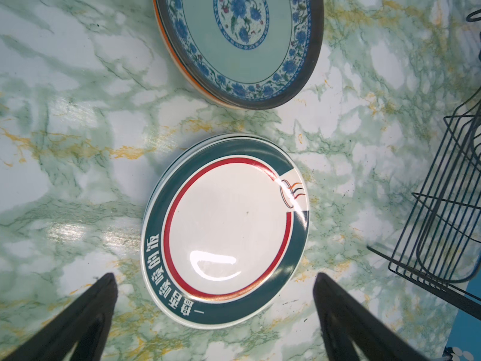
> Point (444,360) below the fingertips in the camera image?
yes
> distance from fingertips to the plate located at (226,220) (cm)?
around 13cm
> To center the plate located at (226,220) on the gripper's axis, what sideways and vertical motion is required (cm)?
right 2cm and down 6cm
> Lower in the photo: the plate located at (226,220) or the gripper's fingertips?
the gripper's fingertips
